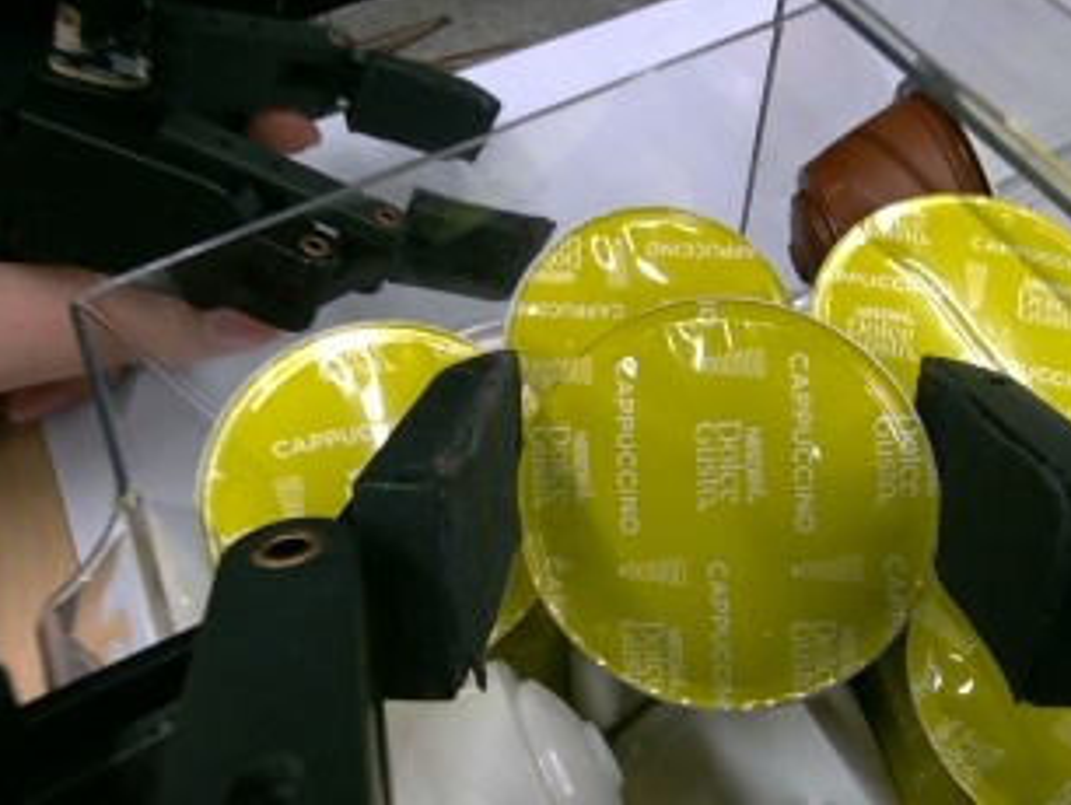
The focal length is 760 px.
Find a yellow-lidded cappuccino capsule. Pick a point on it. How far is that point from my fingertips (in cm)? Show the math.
Where the fingertips would meet: pixel (713, 428), depth ~ 11.2 cm
Yellow-lidded cappuccino capsule: pixel (729, 481), depth ~ 8.1 cm
Forward = object depth - fingertip depth = 8.1 - 11.2 = -3.1 cm
Right of the fingertips ~ -0.1 cm
Down from the fingertips ~ 0.4 cm
Total distance = sqrt(forward**2 + right**2 + down**2) = sqrt((-3.1)**2 + (-0.1)**2 + 0.4**2) = 3.1 cm
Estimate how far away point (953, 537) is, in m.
0.086
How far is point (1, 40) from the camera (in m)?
0.124
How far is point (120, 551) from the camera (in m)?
0.088
